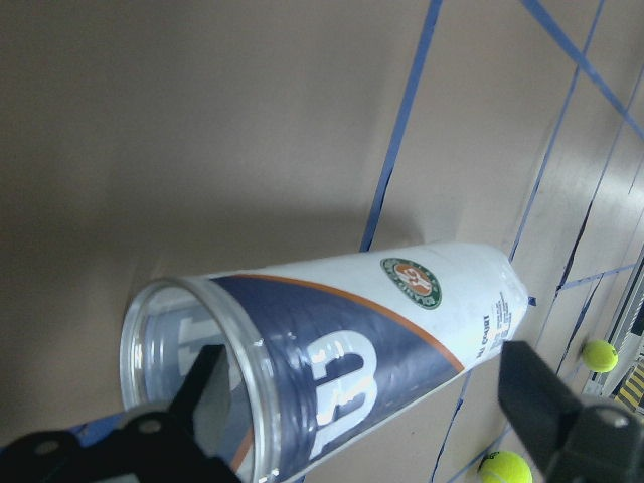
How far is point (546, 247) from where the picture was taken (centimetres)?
53.0
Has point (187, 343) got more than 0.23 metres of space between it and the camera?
No.
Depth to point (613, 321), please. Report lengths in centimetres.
118.5
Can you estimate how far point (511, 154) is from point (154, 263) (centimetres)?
29.6
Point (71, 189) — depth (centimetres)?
14.0
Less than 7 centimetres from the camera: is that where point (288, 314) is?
No.
